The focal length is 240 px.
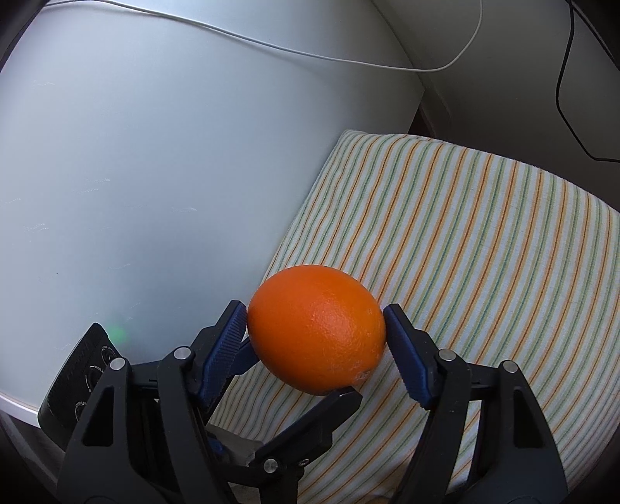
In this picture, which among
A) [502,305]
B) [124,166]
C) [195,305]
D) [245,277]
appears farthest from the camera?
[245,277]

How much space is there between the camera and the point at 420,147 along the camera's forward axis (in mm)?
140

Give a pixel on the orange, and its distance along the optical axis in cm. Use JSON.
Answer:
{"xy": [316, 330], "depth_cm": 9.0}

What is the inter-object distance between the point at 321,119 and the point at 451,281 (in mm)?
169

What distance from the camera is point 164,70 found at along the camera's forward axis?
10.3cm

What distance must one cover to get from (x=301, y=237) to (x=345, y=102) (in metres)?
0.14

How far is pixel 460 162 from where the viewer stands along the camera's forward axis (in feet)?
0.39

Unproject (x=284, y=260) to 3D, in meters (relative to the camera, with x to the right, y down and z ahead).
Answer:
(-0.022, 0.013, 0.194)

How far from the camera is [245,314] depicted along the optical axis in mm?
110

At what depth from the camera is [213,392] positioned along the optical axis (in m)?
0.07

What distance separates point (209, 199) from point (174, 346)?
137mm

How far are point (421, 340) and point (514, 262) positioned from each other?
6.5 centimetres

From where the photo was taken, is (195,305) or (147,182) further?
(195,305)

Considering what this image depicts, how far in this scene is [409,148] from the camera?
146 mm

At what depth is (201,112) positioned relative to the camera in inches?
5.23

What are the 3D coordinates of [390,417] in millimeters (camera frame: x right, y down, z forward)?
(44, 96, 102)

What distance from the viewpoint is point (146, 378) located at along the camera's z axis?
0.197 feet

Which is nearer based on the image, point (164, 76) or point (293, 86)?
point (164, 76)
